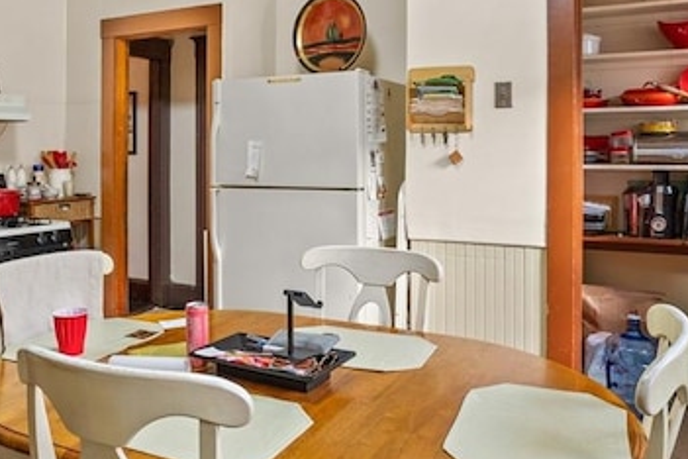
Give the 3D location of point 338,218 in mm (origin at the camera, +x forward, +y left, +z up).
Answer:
(2822, 30, 55)

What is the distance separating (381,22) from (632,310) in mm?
2107

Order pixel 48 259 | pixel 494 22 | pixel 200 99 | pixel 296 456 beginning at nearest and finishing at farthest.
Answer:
pixel 296 456 < pixel 48 259 < pixel 494 22 < pixel 200 99

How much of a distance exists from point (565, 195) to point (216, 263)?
5.37 feet

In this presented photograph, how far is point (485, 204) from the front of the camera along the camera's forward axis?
2828 millimetres

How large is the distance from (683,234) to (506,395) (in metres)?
2.65

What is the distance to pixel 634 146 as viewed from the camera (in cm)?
363

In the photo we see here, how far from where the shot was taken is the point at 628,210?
146 inches

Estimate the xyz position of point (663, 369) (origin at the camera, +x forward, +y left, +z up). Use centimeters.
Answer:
(101, -48, -21)

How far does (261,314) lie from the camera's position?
2074 millimetres

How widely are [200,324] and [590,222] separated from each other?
9.22ft

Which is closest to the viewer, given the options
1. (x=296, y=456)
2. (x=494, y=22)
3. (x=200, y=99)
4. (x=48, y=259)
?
(x=296, y=456)

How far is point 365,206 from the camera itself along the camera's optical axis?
2829 mm

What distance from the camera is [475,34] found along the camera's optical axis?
2.76 meters

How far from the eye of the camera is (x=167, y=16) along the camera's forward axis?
357 centimetres

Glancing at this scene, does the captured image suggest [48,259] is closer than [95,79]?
Yes

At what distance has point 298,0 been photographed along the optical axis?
12.3 feet

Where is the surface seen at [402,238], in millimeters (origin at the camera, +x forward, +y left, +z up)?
(3016, -272, -33)

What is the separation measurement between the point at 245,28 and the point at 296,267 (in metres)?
1.50

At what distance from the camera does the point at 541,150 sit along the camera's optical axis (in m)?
2.70

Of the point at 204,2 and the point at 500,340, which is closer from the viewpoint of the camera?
the point at 500,340

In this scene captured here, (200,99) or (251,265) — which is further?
(200,99)

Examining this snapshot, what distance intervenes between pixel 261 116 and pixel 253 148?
0.51ft
